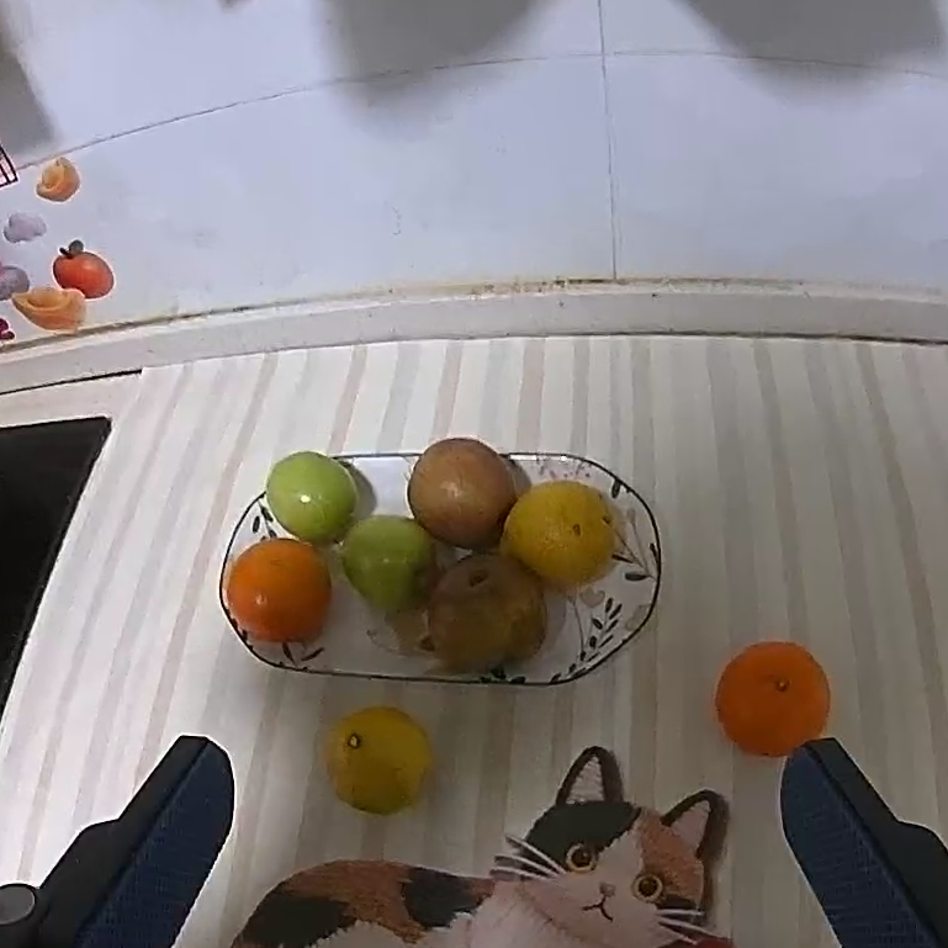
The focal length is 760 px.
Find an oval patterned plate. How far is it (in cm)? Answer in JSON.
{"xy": [619, 639], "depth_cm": 41.9}
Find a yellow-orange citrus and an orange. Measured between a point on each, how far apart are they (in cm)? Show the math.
Yellow-orange citrus: pixel (377, 760), depth: about 37.2 cm
Orange: pixel (772, 697), depth: about 36.9 cm
Gap in the image plane: about 20.4 cm
Depth gap = 37.2 - 36.9 = 0.3 cm
Straight-line distance = sqrt(gap in the image plane^2 + depth gap^2) = sqrt(20.4^2 + 0.3^2) = 20.4 cm
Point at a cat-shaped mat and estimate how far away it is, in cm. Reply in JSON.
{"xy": [474, 922], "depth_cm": 36.9}
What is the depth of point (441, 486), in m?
0.441
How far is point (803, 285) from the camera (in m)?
0.531
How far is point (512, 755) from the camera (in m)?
0.418
